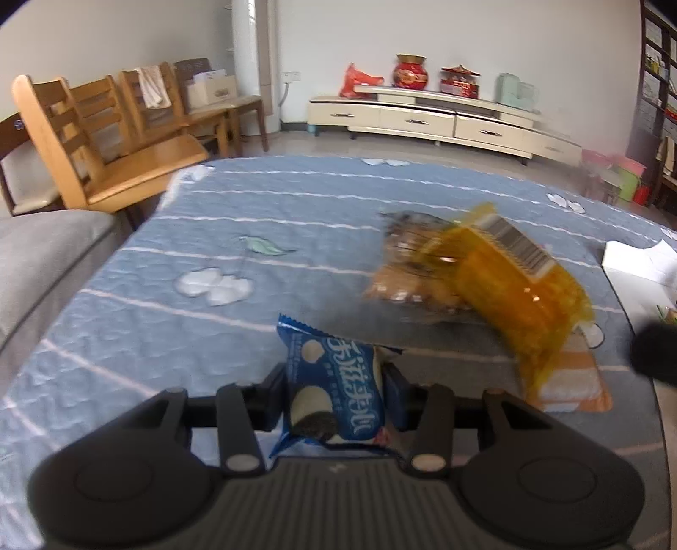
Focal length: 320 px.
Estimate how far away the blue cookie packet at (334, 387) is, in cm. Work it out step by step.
Real size ~ 3.6 cm
Endpoints: (287, 385), (381, 390)
Apparent size = sqrt((381 - 287)**2 + (390 - 385)**2) = 94 px
Depth = focal length * real size / apparent size = 320 * 3.6 / 94 = 12.3 cm
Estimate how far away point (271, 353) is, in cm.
17.9
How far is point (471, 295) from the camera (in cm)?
16.4
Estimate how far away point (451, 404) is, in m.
0.084
